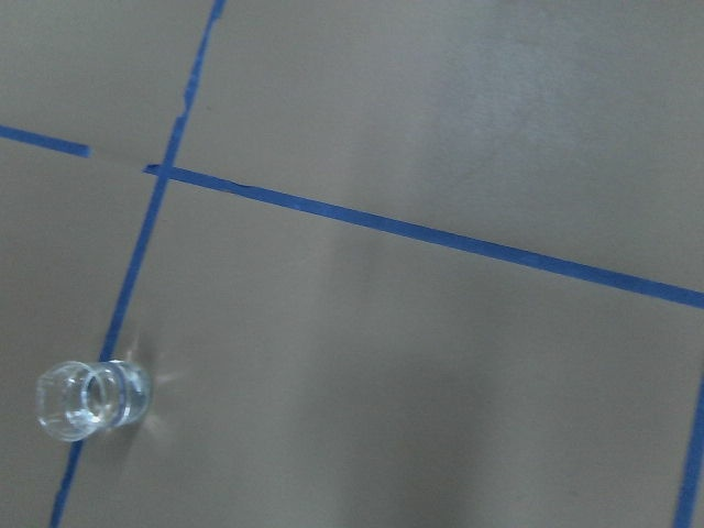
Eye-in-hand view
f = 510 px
lens-to-pixel (3,369) distance ... 40.3 cm
range to pixel (319,504) ... 34.9 cm
pixel (273,50) distance from pixel (363,421) ... 28.9 cm
true distance pixel (319,504) to pixel (3,369) ... 27.3 cm
